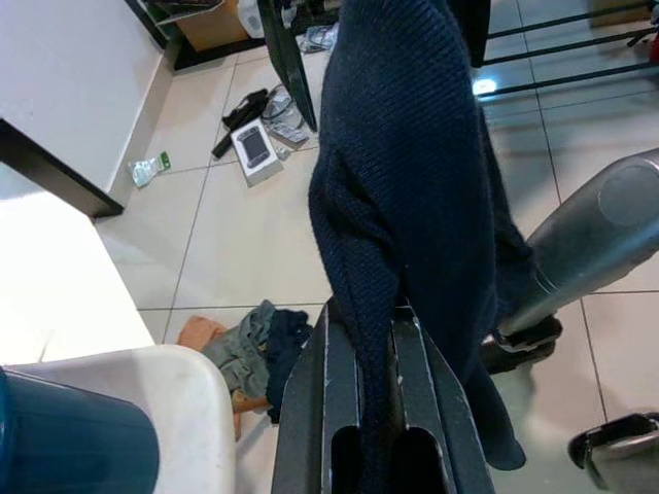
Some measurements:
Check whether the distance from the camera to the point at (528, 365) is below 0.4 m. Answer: no
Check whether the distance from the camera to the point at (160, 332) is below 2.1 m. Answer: yes
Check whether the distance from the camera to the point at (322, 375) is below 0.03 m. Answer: no
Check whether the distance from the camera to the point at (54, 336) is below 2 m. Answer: yes
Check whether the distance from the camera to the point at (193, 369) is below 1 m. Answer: yes
